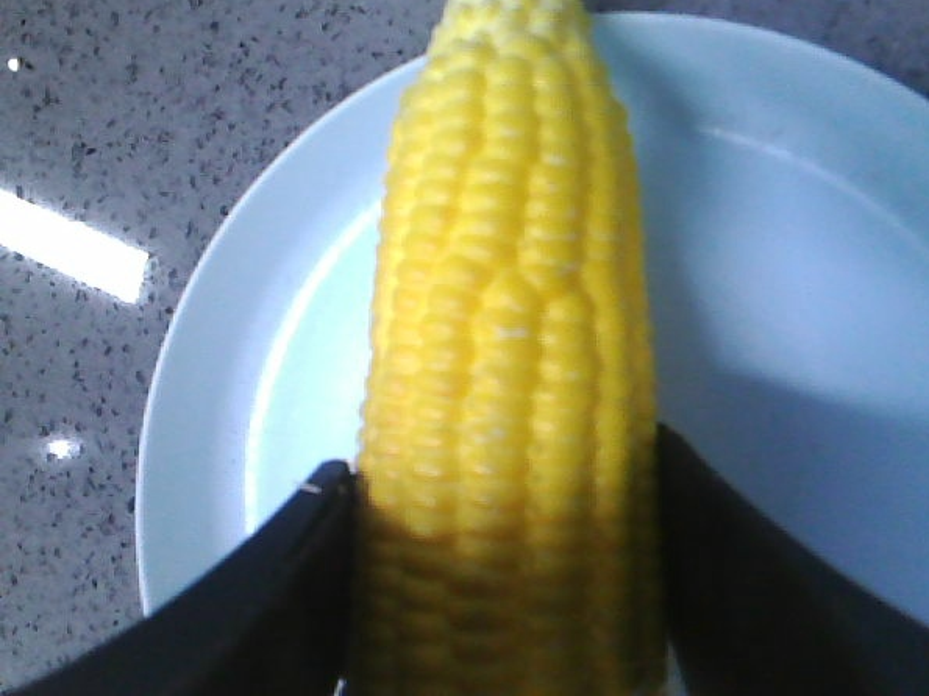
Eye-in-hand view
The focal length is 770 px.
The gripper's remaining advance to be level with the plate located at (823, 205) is 4 centimetres.
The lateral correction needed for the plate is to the right.
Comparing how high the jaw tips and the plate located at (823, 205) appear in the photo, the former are lower.
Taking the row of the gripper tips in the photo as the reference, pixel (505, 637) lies below it.
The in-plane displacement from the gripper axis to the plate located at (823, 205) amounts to 6 centimetres right and 4 centimetres up.
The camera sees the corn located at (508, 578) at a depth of 10 centimetres.
